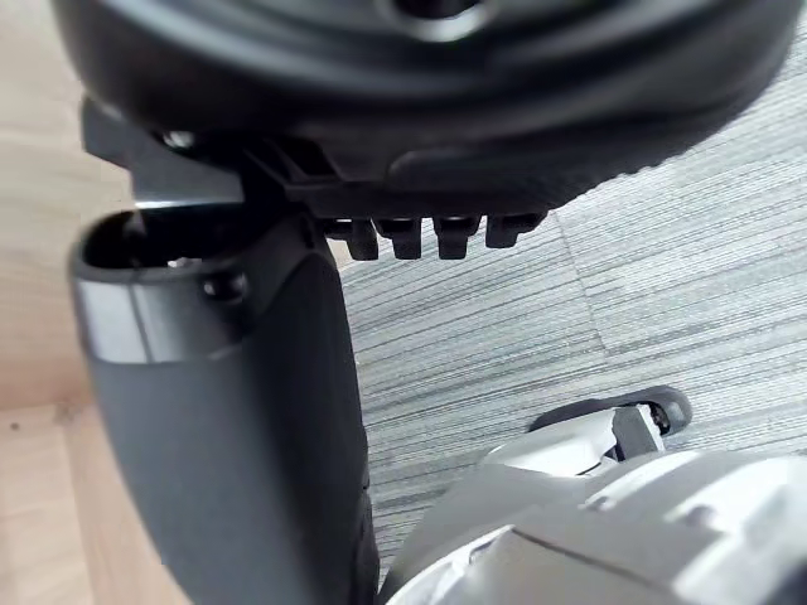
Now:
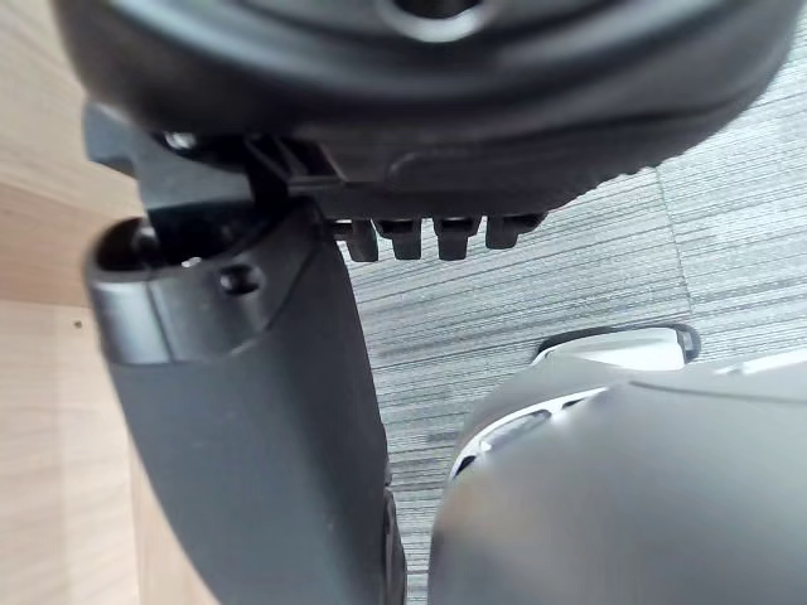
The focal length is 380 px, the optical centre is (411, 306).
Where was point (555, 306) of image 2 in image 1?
[482, 365]
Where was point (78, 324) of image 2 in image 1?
[15, 426]
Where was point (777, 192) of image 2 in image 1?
[677, 238]
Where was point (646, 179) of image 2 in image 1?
[551, 234]
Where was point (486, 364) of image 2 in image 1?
[424, 427]
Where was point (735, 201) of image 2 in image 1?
[638, 250]
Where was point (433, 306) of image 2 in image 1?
[367, 372]
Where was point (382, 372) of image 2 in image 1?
hidden
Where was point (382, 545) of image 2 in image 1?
on the gripper
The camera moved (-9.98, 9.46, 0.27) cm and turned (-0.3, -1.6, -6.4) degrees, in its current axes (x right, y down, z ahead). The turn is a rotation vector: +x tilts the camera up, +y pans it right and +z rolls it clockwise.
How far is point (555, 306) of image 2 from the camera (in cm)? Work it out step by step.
In image 1: (482, 365)
Lens distortion: small
Without the rotation = (482, 365) rotated by (0.3, 1.6, 6.4) degrees = (486, 371)
Parallax in x = 486 - 555 = -69 px
Pixels from centre = 486 - 411 = 75 px
Depth = (focal length * move right - pixels from centre * move ahead) / parallax = (380 * (-9.98) - 75 * 0.27) / (-69) = (-3792.4 - 20.25) / (-69) = -3812.65 / (-69) = 55.3 cm
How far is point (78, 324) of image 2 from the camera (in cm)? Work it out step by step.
In image 1: (15, 426)
Lens distortion: too large to triangulate
Estimated depth: about 64.3 cm
